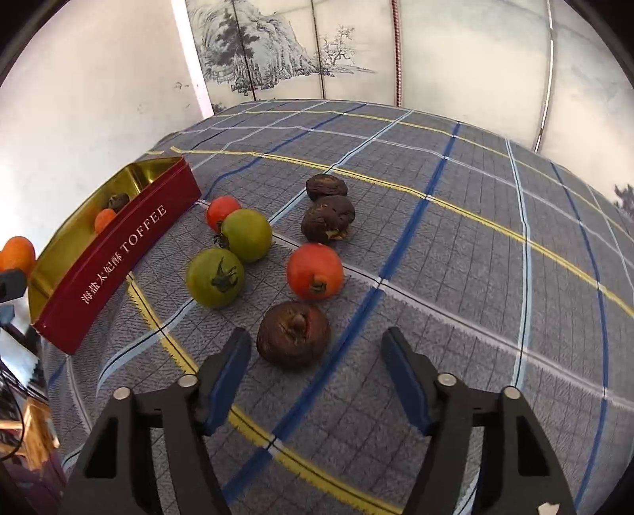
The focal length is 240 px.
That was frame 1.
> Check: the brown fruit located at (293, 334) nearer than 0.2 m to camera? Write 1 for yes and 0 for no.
1
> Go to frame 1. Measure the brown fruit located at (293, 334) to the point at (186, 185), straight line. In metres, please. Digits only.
0.206
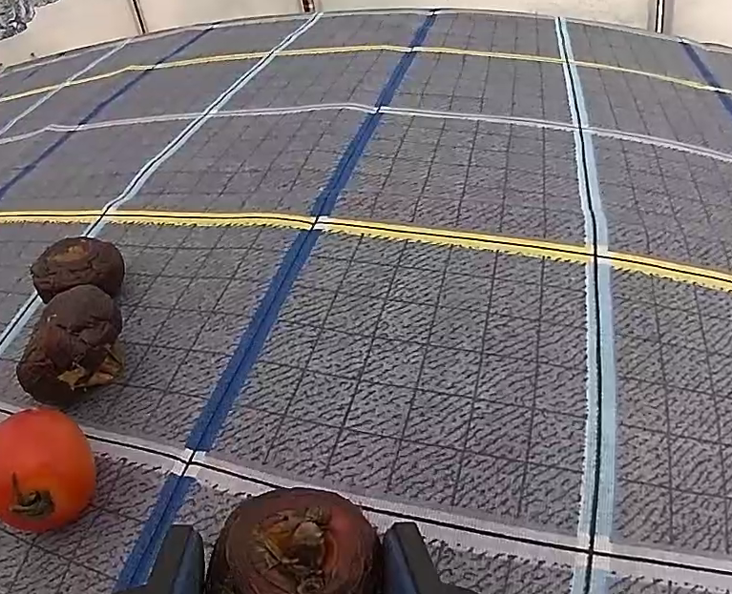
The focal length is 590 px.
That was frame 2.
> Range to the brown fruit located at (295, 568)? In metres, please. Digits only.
0.099
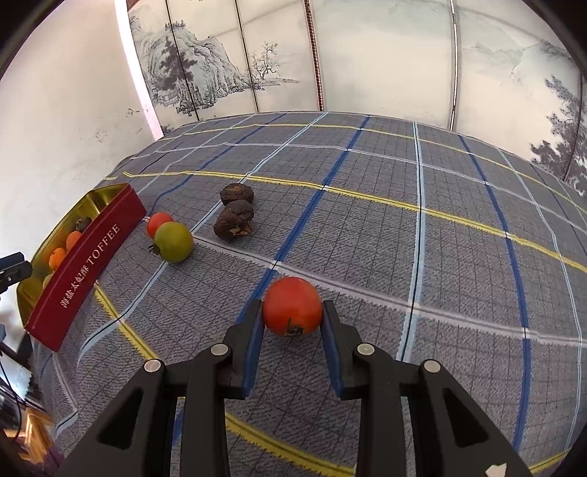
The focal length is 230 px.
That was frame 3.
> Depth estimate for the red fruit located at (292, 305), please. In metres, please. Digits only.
0.105
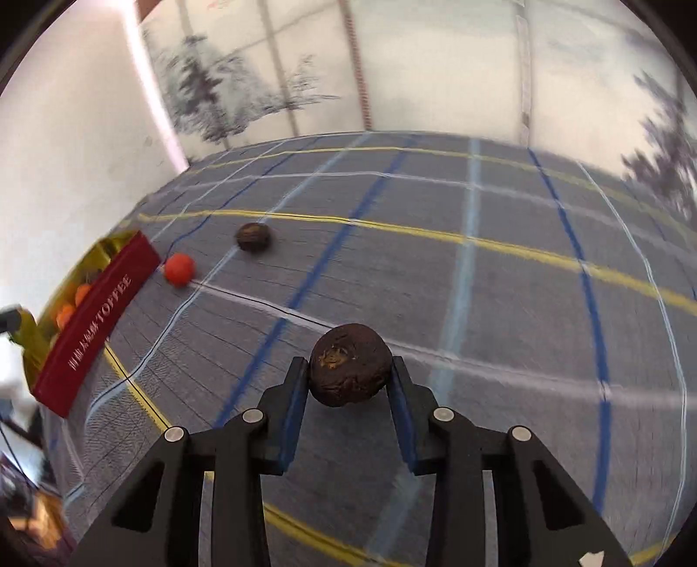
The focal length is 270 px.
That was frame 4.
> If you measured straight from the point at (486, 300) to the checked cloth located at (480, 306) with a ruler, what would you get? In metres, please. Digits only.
0.007
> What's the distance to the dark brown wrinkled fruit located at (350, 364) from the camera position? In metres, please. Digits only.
0.105
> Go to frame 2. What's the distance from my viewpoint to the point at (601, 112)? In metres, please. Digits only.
0.289
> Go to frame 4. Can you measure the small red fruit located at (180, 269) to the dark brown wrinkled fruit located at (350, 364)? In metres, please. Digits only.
0.194
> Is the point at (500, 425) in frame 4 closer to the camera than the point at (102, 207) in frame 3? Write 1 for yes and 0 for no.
1
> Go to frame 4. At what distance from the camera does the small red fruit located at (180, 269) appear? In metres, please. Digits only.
0.211
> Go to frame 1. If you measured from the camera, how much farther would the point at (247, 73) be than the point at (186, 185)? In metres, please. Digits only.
0.841
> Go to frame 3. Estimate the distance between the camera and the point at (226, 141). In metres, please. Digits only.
0.400
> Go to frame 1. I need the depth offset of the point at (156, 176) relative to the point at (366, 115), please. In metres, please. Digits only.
-0.113
